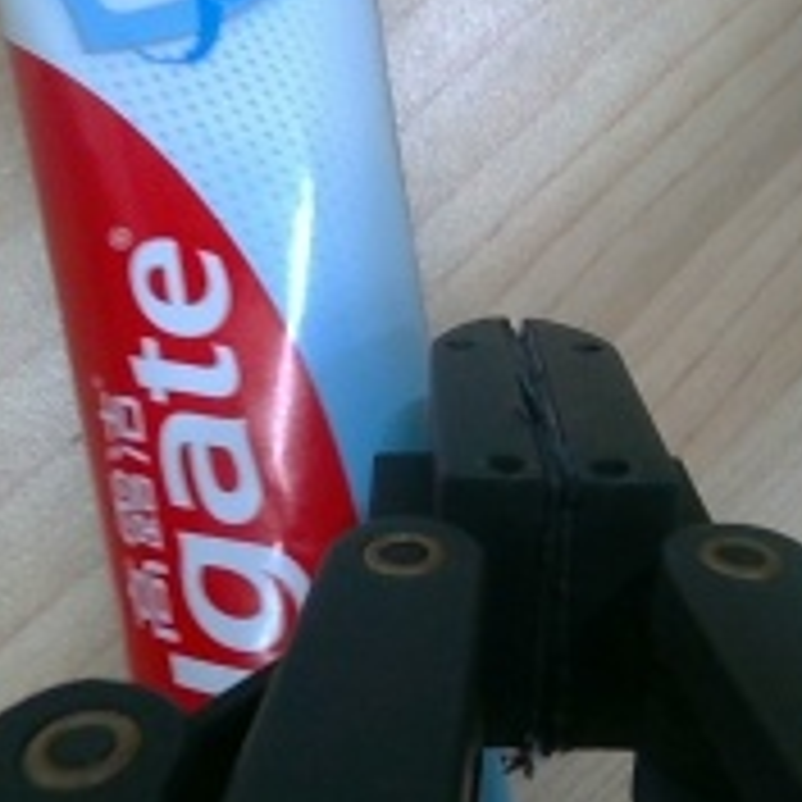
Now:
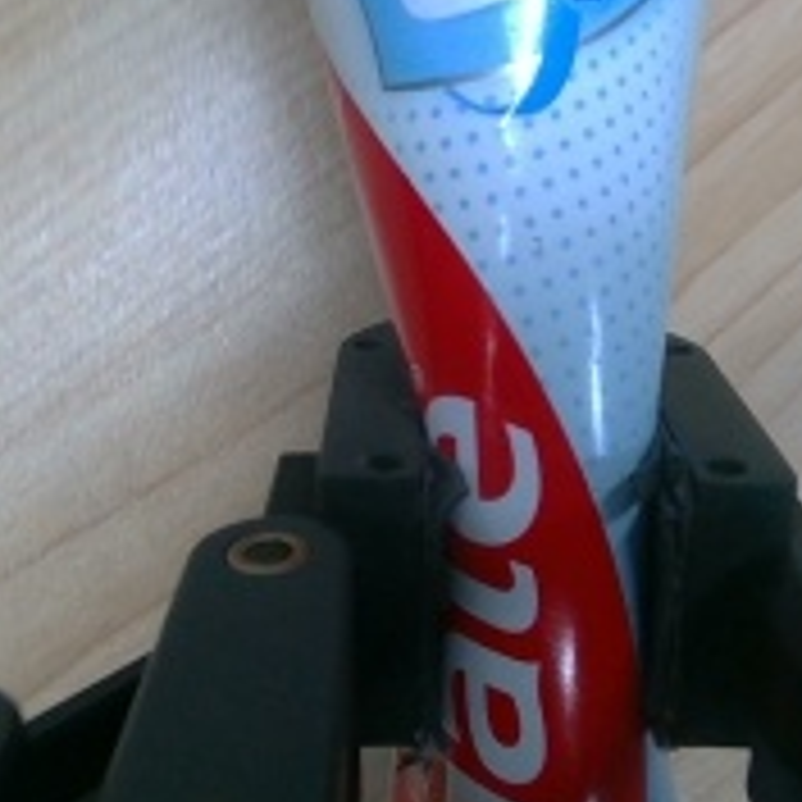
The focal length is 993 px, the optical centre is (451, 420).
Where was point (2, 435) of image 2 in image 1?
out of view
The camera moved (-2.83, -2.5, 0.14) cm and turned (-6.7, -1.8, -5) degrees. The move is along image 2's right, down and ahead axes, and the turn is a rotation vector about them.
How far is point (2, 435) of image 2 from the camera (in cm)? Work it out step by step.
Same point in image 1: out of view, so can't triangulate
Depth ≈ 11.8 cm
